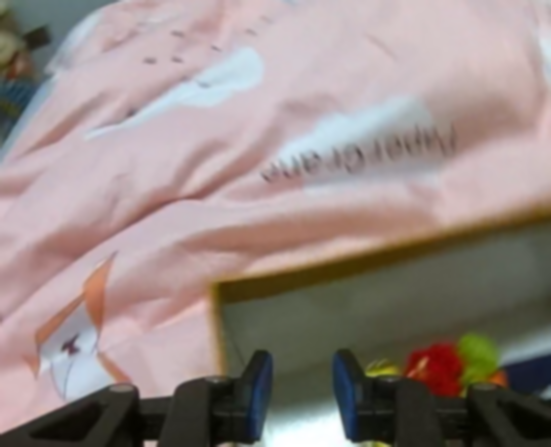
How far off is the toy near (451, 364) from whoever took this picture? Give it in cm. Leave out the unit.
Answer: 18.3
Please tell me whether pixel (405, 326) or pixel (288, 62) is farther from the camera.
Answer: pixel (288, 62)
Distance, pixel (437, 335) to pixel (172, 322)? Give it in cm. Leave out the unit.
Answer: 17.5
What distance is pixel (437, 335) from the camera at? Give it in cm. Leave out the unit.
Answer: 26.3
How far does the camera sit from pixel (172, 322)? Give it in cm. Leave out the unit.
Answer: 28.0
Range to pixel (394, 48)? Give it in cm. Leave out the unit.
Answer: 38.7
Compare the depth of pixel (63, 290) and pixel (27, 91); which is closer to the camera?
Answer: pixel (63, 290)
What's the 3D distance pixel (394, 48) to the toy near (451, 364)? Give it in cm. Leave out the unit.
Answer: 31.5
